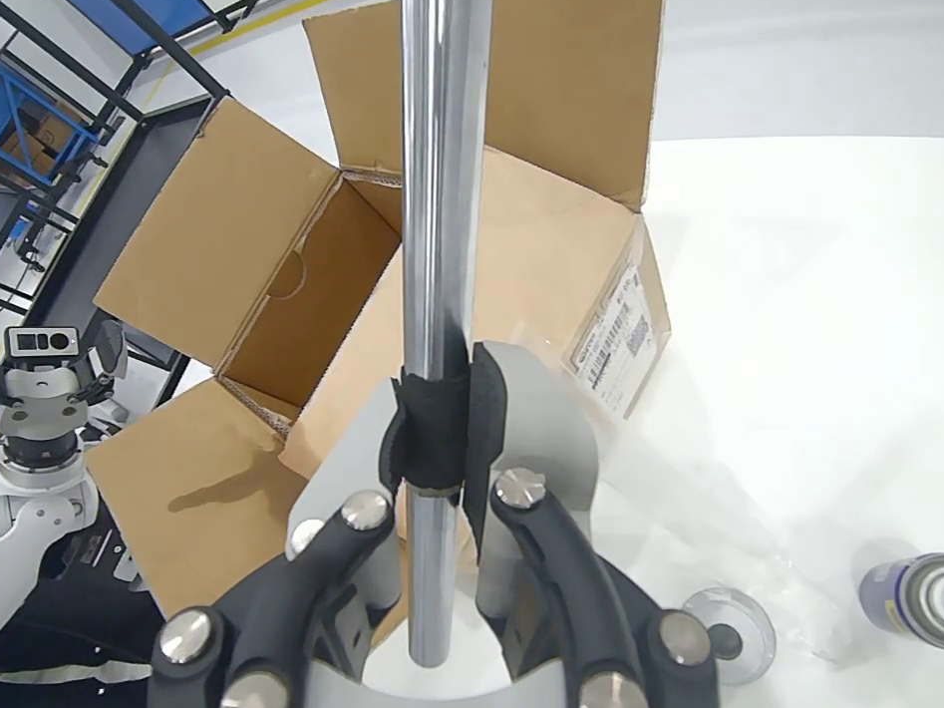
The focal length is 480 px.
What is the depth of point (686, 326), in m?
0.404
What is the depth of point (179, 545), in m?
0.313
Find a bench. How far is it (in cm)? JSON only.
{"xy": [878, 330], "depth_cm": 33.5}
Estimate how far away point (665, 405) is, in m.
0.392
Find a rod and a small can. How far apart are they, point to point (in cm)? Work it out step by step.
Rod: at (441, 83), depth: about 8.2 cm
Small can: at (931, 593), depth: about 20.7 cm
Gap in the image plane: about 26.7 cm
Depth gap = 20.7 - 8.2 = 12.5 cm
Total distance = sqrt(gap in the image plane^2 + depth gap^2) = sqrt(26.7^2 + 12.5^2) = 29.5 cm
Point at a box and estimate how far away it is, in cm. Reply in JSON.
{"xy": [283, 304], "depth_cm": 47.6}
